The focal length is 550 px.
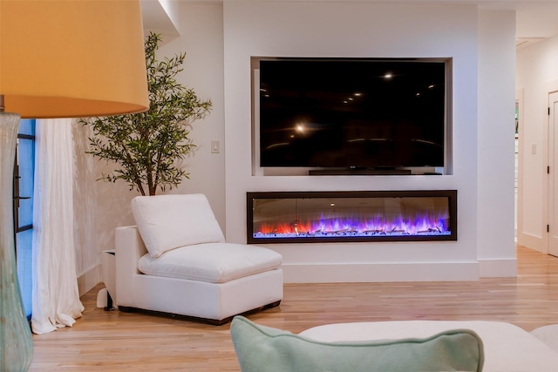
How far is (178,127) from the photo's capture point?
472 centimetres

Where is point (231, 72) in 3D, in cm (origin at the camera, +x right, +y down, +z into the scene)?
(-43, -102, 493)

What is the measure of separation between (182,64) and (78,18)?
4.43 m

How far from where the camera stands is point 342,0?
16.0ft

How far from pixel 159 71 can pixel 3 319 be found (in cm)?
423

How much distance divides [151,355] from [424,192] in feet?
9.73

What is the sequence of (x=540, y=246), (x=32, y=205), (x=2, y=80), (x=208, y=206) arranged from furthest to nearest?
(x=540, y=246) > (x=208, y=206) > (x=32, y=205) > (x=2, y=80)

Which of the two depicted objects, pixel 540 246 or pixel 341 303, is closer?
pixel 341 303

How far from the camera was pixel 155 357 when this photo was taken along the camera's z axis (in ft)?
10.00

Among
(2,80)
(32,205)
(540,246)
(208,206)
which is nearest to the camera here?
(2,80)

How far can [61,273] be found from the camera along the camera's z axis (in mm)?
3742

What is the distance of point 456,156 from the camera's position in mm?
5035

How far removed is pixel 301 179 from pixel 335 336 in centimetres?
357

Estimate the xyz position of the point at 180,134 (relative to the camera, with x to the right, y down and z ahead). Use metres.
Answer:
(-0.83, -0.44, 4.64)

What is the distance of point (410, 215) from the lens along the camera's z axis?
5105 millimetres

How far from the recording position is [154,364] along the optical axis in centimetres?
294

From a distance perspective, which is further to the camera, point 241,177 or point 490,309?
point 241,177

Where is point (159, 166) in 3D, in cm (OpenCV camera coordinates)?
(-101, -16, 468)

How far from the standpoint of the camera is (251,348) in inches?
30.9

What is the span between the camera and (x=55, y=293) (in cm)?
366

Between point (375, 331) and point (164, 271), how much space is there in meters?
2.60

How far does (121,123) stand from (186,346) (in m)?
2.05

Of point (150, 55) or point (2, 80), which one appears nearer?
point (2, 80)
